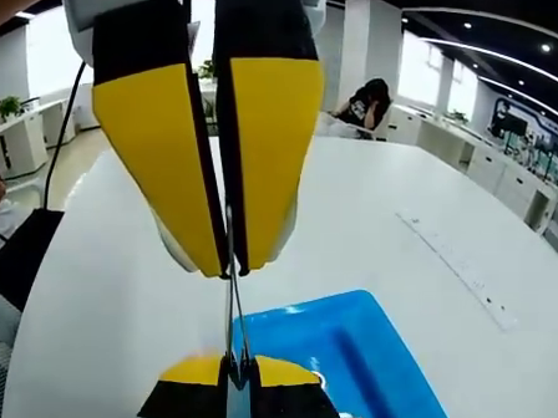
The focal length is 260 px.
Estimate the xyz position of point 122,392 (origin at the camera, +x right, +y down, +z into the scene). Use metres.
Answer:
(-0.119, 0.142, 0.141)

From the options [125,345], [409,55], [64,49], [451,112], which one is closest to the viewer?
[125,345]

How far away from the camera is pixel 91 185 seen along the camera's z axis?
0.421 meters

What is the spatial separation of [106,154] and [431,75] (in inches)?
220.26

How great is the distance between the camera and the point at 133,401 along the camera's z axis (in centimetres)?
13.8

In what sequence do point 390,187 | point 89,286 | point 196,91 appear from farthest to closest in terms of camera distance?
point 390,187, point 89,286, point 196,91

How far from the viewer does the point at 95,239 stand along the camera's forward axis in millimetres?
293

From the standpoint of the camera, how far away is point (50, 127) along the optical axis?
269.8 cm

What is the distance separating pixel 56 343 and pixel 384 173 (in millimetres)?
704

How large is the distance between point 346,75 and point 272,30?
451.3 centimetres

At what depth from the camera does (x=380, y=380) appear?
172 mm

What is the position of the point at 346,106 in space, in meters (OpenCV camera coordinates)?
(0.622, -0.920, 2.184)

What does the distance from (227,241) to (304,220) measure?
1.100 ft

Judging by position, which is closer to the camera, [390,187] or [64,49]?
[390,187]

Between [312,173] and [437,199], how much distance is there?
0.314 m

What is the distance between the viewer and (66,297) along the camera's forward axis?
0.667 feet

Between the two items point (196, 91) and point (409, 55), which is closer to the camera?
point (196, 91)

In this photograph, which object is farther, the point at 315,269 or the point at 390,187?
the point at 390,187

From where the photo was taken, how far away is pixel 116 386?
0.472 ft

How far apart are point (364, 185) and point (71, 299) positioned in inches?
21.22

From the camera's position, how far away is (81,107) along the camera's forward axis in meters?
3.253

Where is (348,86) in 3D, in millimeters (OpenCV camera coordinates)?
(1176, -2017, 3907)

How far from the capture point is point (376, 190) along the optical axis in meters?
0.526
